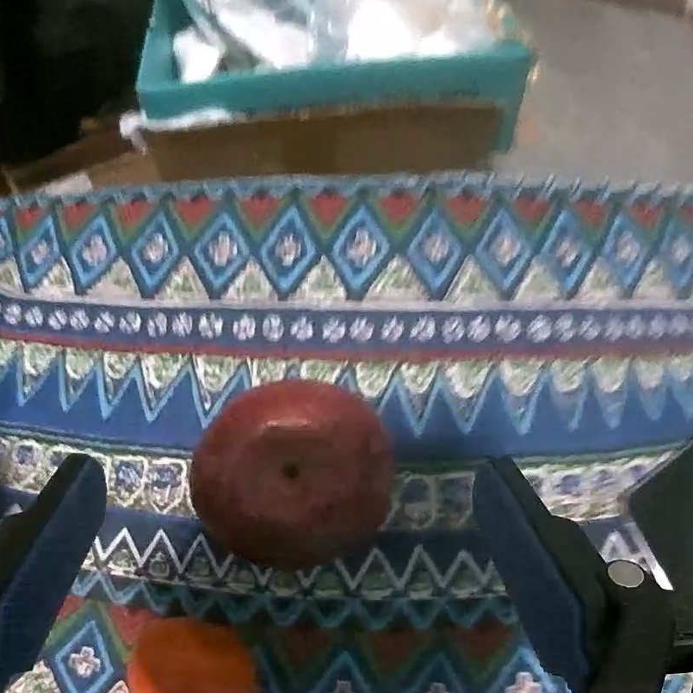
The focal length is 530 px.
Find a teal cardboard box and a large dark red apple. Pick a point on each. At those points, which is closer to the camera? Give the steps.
Teal cardboard box: pixel (491, 75), depth ≈ 40.4 cm
Large dark red apple: pixel (291, 483), depth ≈ 16.5 cm
Compare the depths: 16.5 < 40.4
Closer: large dark red apple
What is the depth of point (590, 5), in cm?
116.4
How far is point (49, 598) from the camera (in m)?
0.078
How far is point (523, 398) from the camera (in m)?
0.228
